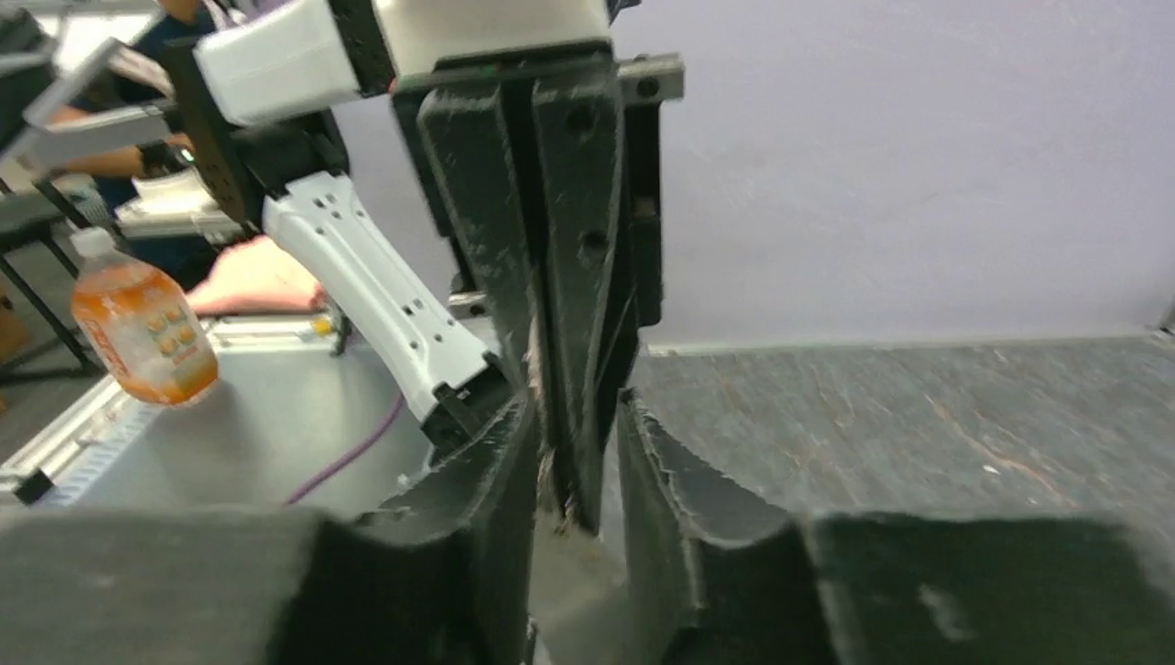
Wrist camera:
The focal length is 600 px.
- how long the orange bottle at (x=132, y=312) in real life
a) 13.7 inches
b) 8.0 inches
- b
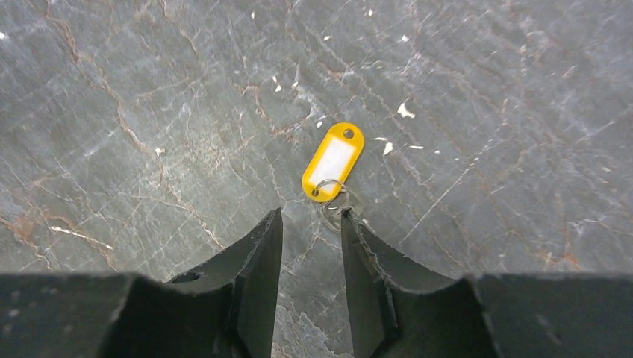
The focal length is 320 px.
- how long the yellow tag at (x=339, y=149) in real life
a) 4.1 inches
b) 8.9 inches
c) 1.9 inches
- c
